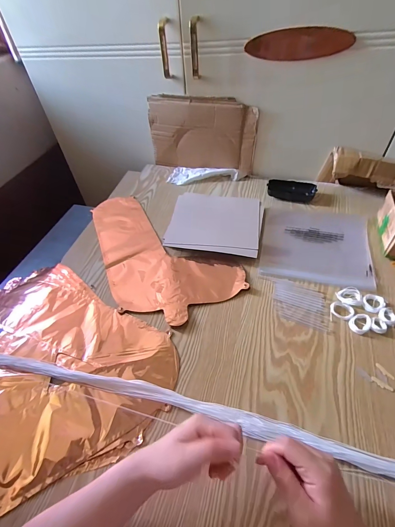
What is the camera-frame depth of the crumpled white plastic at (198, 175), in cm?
73.1
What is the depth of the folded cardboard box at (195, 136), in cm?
69.9
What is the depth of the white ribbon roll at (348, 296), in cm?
46.3
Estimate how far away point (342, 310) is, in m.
0.448
